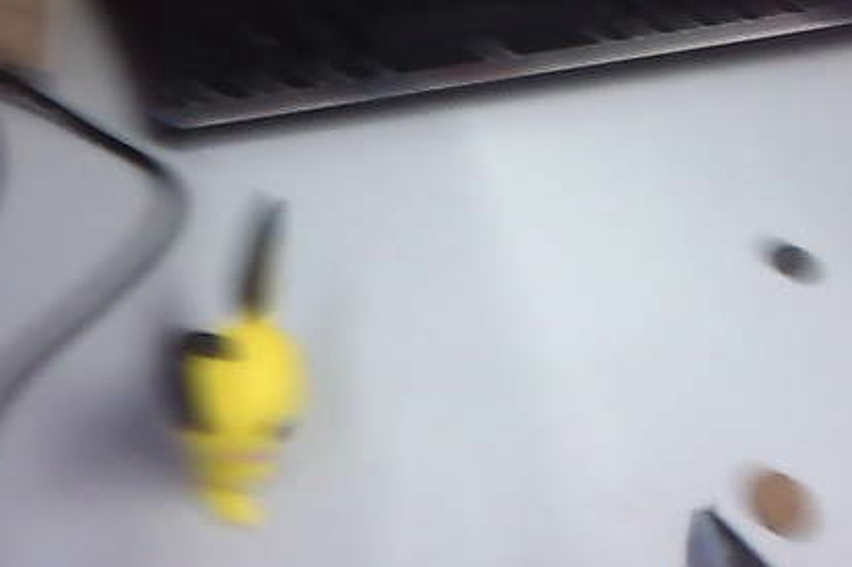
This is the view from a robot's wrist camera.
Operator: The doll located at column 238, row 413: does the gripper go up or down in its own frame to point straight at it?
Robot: You'd move down.
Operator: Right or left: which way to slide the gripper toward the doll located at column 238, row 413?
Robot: Pretty sure it's left.
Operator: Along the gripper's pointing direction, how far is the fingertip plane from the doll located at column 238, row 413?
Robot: It's 9.2 centimeters.
